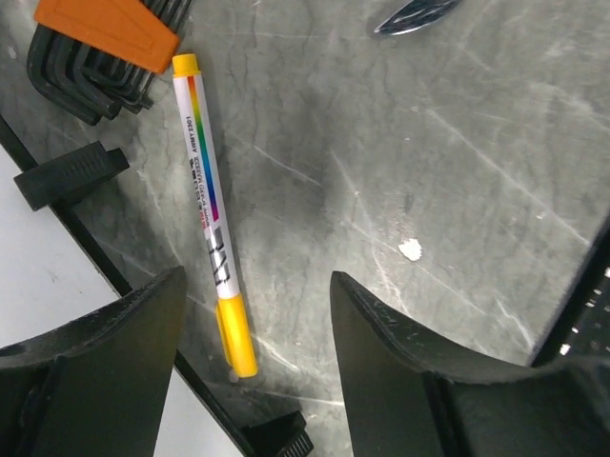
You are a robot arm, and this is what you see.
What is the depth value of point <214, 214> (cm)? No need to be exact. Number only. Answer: 17
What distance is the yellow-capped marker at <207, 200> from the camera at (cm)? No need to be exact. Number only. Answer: 16
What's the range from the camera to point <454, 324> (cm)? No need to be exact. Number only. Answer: 20
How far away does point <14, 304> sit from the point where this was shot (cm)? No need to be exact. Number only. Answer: 14
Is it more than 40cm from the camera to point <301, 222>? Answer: No.
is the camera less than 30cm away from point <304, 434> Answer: Yes.
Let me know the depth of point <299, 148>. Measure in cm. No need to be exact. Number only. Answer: 17
